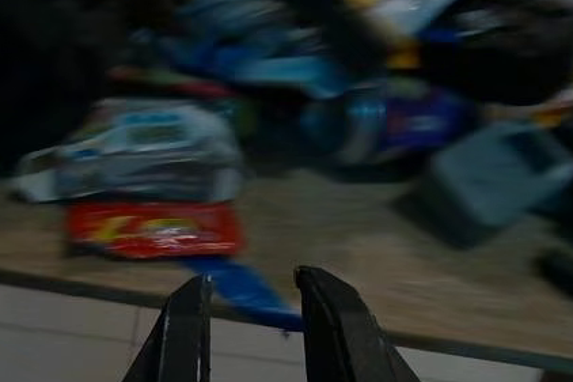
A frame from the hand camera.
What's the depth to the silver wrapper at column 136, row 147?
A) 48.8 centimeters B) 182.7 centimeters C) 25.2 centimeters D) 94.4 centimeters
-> C
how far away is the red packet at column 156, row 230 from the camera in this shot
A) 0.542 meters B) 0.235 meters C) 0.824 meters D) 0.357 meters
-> B
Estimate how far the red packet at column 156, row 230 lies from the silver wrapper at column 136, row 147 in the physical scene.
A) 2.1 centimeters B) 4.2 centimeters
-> B
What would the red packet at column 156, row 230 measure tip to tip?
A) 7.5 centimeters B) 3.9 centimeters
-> A
